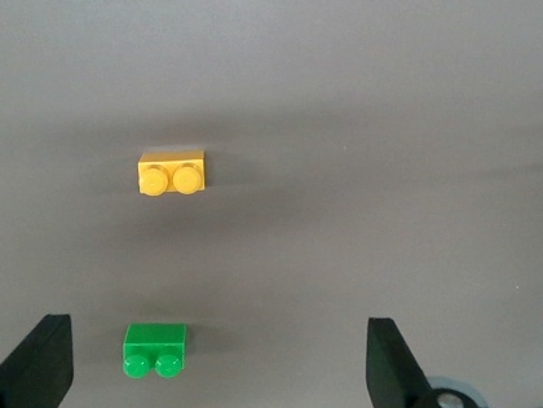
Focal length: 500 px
check: width of the green two-stud brick < 9 centimetres? Answer: yes
What distance is the green two-stud brick from the camera at? Say it as you would aloud. Answer: fifty-two centimetres
